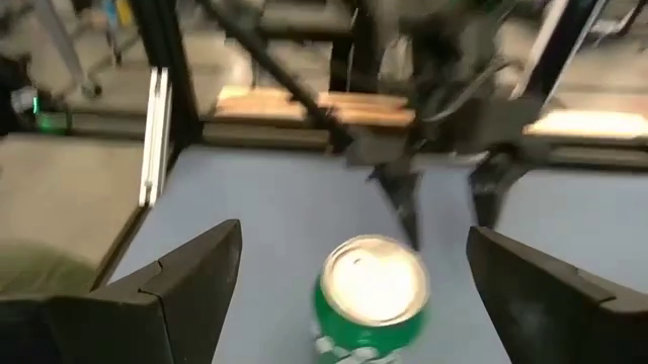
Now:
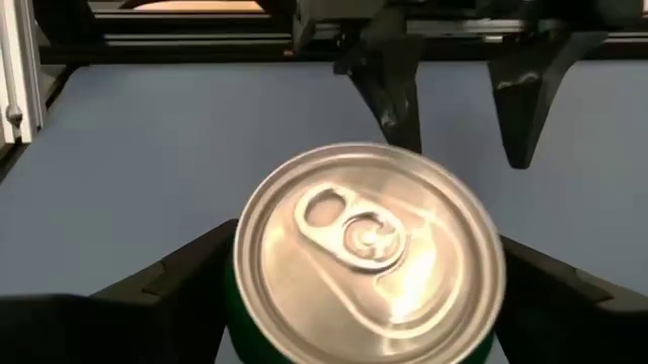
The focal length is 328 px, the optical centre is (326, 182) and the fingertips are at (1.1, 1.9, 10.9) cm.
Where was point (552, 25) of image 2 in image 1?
[500, 159]
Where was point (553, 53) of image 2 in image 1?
[500, 176]
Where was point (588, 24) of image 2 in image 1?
[521, 160]
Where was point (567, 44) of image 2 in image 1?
[509, 171]
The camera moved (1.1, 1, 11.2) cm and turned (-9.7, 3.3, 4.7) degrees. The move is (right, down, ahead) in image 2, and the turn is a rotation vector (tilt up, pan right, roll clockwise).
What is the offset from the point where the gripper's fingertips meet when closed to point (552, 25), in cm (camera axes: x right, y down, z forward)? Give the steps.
In image 1: (500, 159)
Lens distortion: small
Without the rotation = (500, 159) rotated by (9.7, -3.3, -4.7) degrees = (477, 90)
Disparity in x = 477 − 552 = -75 px
Pixels from centre = 477 − 326 = 151 px
Depth = (focal length × move right − pixels from centre × move ahead) ÷ disparity = (328 × 1.1 − 151 × 11.2) ÷ (-75) = (360.8 − 1691.2) ÷ (-75) = -1330.4 ÷ (-75) = 17.7 cm
Right of the camera ≈ 12.4 cm
Down from the camera ≈ -8.6 cm
From the fingertips = (right, down, depth) − fingertips = (12.4, -8.6, 17.7) − (1.1, 1.9, 10.9) = (11.3, -10.5, 6.8) cm
Would closing now pinch that exact spot? no
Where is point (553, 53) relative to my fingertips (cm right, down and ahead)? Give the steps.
In image 1: (500, 176)
Lens distortion: small
Without the rotation = (500, 176) rotated by (9.7, -3.3, -4.7) degrees = (476, 107)
Disparity in x = 476 − 553 = -77 px
Pixels from centre = 476 − 326 = 150 px
Depth = (focal length × move right − pixels from centre × move ahead) ÷ disparity = (328 × 1.1 − 150 × 11.2) ÷ (-77) = (360.8 − 1680) ÷ (-77) = -1319.2 ÷ (-77) = 17.1 cm
Right of the camera ≈ 12.0 cm
Down from the camera ≈ -6.8 cm
From the fingertips = (right, down, depth) − fingertips = (12.0, -6.8, 17.1) − (1.1, 1.9, 10.9) = (10.9, -8.7, 6.2) cm
Would closing now pinch that exact spot? no
